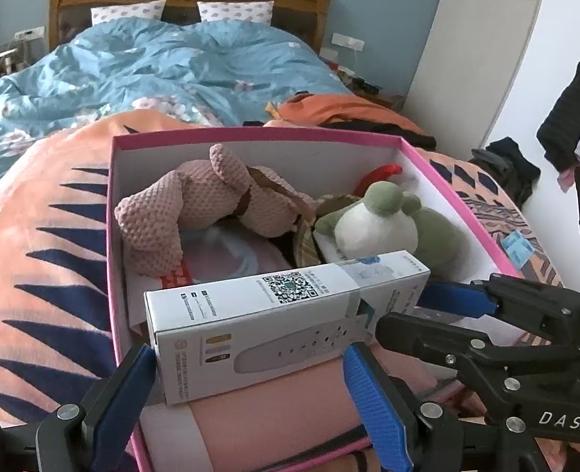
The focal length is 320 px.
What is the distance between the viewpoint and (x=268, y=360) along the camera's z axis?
0.12 metres

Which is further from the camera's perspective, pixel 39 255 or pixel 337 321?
pixel 39 255

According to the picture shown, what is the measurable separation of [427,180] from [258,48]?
55.33 inches

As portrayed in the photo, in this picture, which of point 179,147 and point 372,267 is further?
point 179,147

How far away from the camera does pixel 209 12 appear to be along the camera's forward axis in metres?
1.46

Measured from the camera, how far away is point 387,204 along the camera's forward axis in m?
0.22

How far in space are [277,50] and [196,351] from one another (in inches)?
62.36

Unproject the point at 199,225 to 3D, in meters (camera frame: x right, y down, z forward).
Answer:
(-0.069, -0.009, 0.238)

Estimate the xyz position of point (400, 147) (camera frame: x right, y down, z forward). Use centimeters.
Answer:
(12.6, -10.0, 33.6)

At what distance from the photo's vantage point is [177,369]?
0.10 m

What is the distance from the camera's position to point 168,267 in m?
0.19

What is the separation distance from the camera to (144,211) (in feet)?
0.52

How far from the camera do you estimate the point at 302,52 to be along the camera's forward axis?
140.6 cm

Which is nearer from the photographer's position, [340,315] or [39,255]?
[340,315]

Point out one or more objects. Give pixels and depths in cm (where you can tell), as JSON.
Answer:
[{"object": "pink knitted bunny", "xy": [198, 206], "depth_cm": 22.2}, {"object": "orange patterned blanket", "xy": [7, 273], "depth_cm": 21.1}, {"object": "long white remote-control box", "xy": [280, 319], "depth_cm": 11.8}, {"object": "pink flat pack", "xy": [275, 417], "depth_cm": 11.9}, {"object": "blue duvet", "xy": [126, 71]}, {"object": "pink storage box", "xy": [111, 231], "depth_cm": 15.3}]

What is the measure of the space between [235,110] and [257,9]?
1185 mm

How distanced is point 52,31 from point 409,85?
2.62 metres

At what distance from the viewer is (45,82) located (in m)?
0.85
